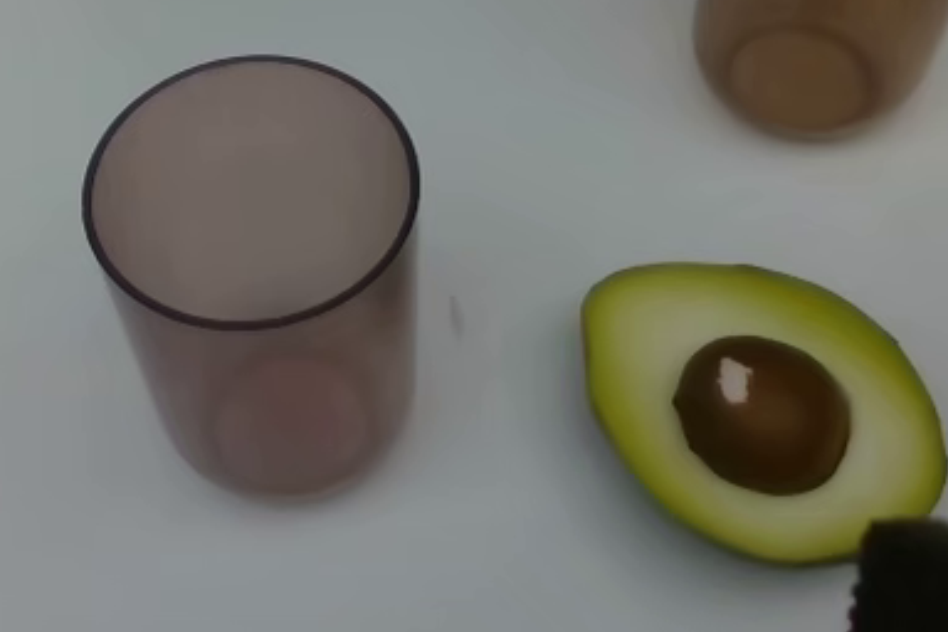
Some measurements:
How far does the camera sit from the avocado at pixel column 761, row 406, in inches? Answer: ~13 inches
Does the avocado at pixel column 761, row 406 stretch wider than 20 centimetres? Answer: no
